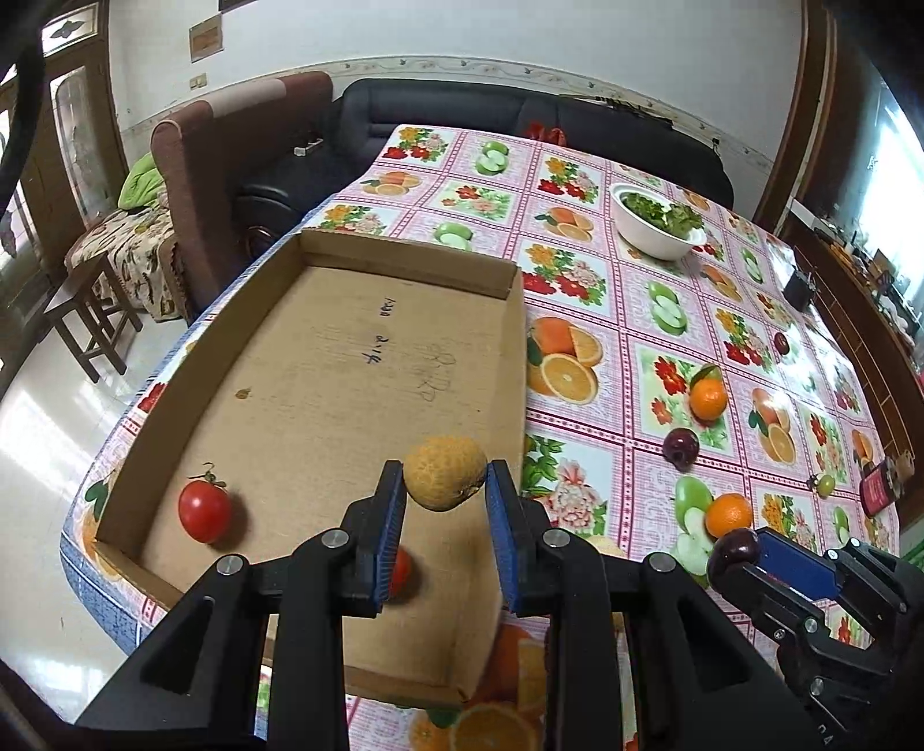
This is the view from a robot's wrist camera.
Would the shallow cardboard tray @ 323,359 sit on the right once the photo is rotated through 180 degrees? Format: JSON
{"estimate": "yes"}
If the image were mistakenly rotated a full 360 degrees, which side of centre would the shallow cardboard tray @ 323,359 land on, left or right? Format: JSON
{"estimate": "left"}
